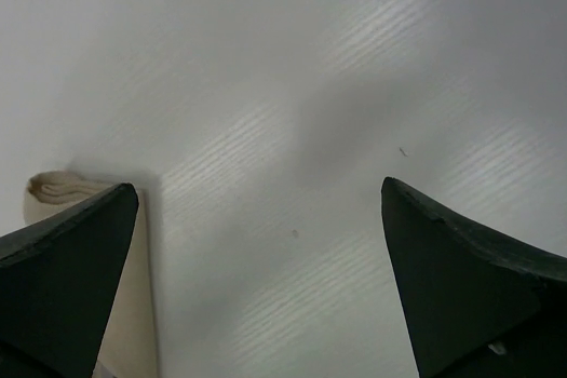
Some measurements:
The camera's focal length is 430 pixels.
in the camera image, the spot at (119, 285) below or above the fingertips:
below
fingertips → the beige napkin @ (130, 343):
9 in
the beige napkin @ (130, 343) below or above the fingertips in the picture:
below
